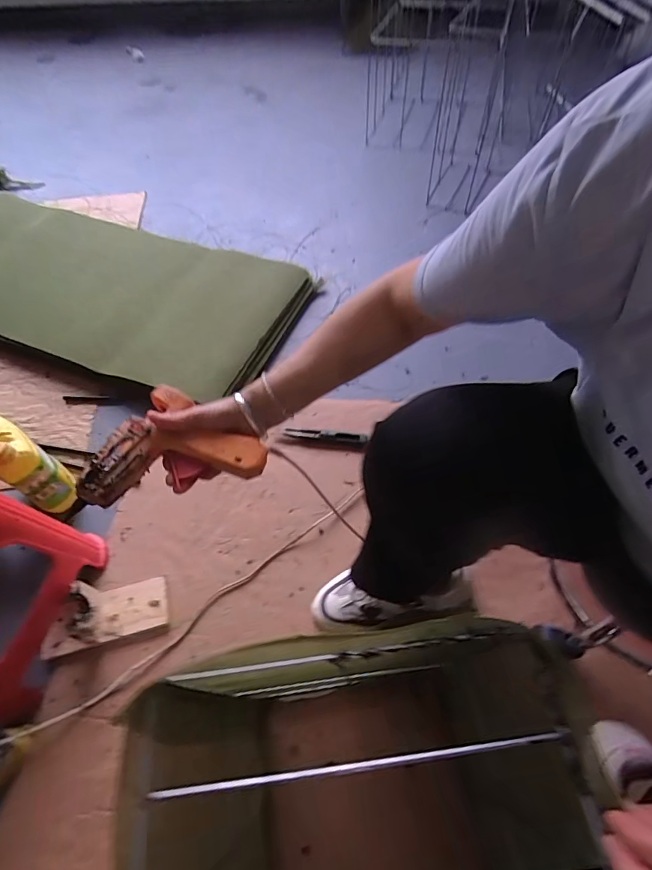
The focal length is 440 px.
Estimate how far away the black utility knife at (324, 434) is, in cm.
89.5
